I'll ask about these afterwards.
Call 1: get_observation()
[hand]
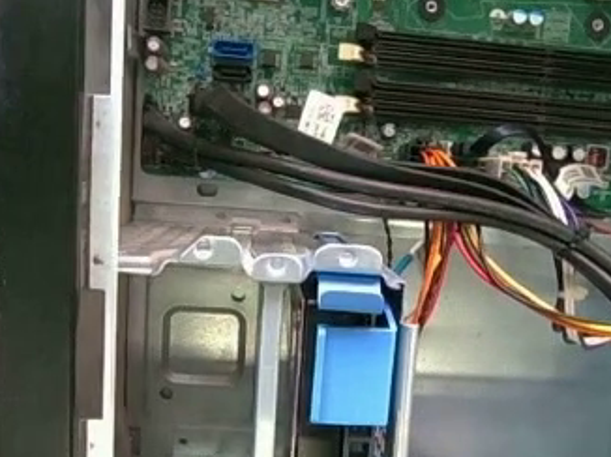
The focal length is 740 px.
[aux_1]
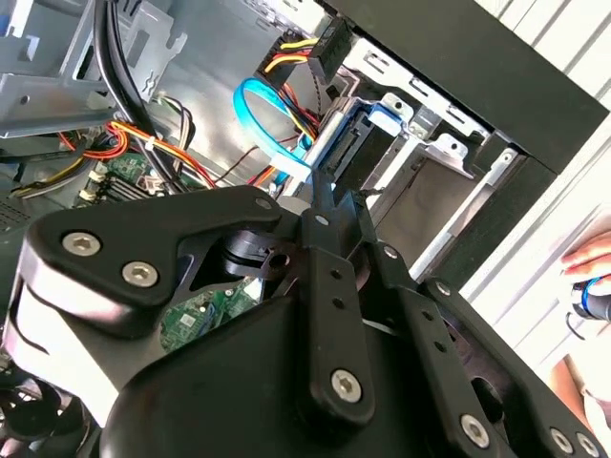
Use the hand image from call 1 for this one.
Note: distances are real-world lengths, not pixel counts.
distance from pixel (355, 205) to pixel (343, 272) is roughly 0.07 m
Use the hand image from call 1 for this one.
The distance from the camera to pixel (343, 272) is 0.19 m.
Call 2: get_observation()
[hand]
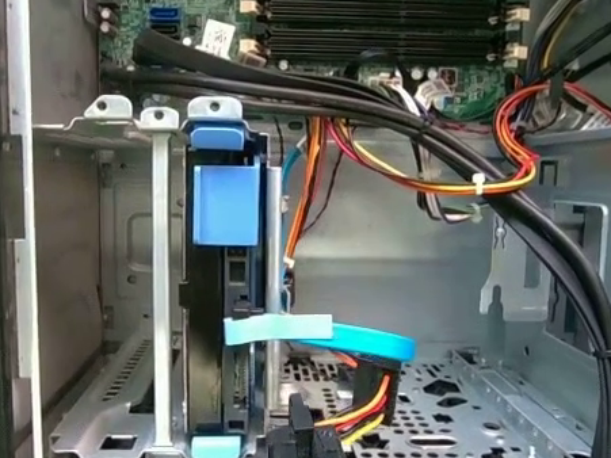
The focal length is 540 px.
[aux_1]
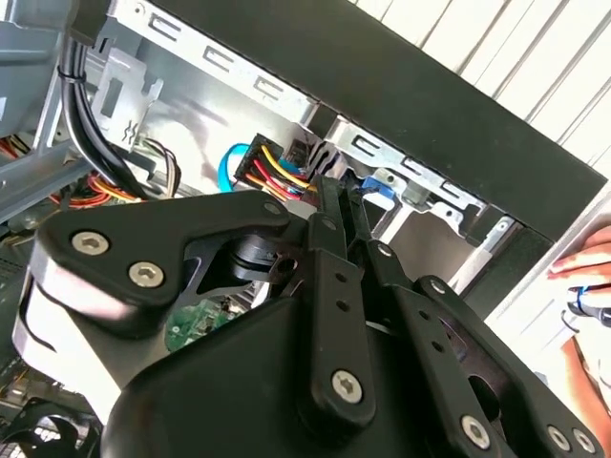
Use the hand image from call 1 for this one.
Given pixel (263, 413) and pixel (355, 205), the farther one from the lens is pixel (355, 205).
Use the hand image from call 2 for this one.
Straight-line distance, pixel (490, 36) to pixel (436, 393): 0.20 m.
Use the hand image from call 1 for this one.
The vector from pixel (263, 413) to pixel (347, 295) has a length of 0.04 m.
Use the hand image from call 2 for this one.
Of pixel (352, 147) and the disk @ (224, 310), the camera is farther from pixel (352, 147).
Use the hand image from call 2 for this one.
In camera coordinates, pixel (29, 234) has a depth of 0.16 m.
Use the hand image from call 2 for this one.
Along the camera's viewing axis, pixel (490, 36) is 0.31 m out.
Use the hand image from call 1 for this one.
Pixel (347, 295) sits 0.19 m from the camera.
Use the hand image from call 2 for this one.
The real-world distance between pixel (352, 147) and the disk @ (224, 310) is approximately 0.11 m.
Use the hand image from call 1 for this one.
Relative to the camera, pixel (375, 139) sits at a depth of 0.32 m.
